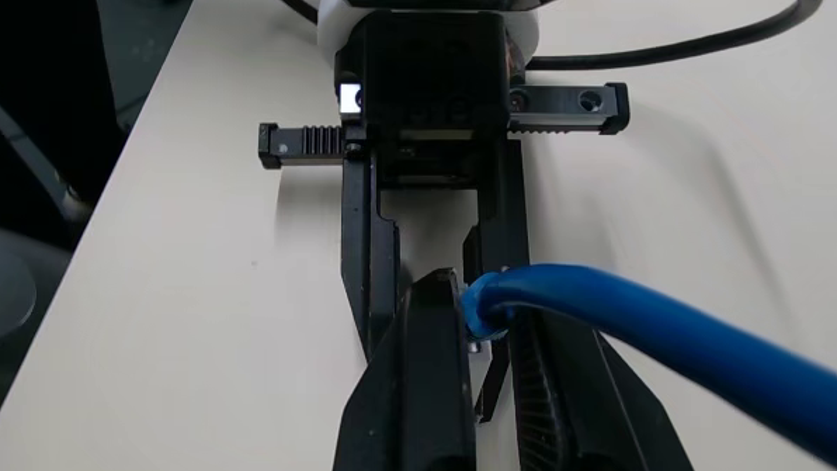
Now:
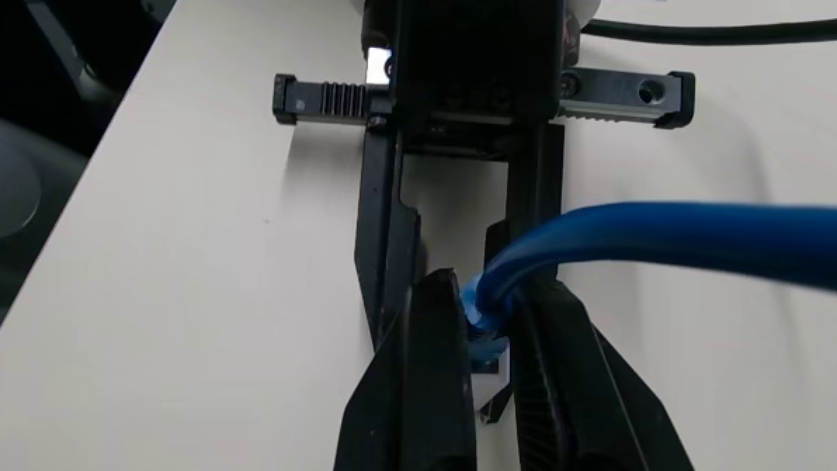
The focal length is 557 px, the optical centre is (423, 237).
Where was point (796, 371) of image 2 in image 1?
hidden
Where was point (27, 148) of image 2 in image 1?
[16, 252]
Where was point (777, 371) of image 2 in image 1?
hidden
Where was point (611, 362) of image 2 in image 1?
on the gripper
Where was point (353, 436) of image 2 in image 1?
on the gripper
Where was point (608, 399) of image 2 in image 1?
on the gripper
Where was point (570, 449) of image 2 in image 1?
on the gripper
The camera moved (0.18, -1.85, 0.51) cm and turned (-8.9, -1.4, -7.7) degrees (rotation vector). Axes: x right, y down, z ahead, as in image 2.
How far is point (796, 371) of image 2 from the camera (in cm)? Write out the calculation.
Same point in image 1: hidden, so can't triangulate
Depth ≈ 16.7 cm
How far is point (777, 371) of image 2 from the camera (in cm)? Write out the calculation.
Same point in image 1: hidden, so can't triangulate
Depth ≈ 16.6 cm
